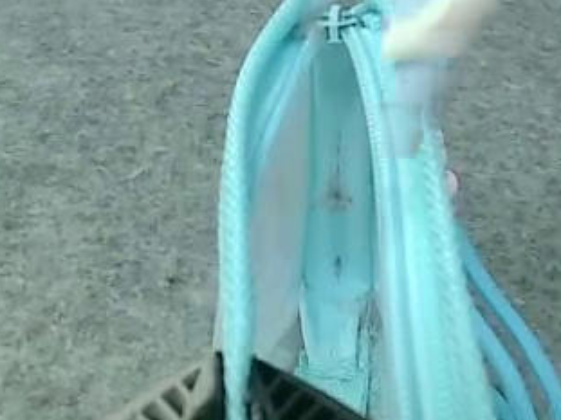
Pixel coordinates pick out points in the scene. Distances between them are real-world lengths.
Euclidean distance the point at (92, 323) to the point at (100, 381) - 3 centimeters
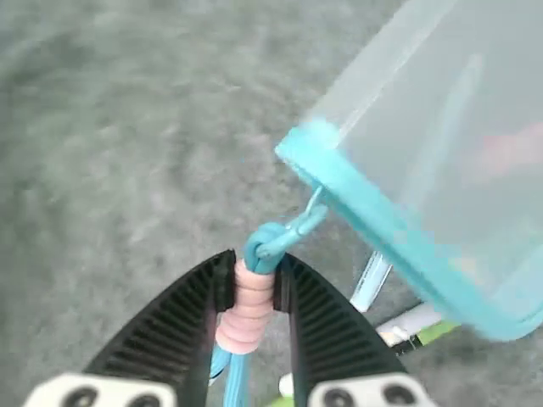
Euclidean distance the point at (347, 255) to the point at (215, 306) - 11 centimeters
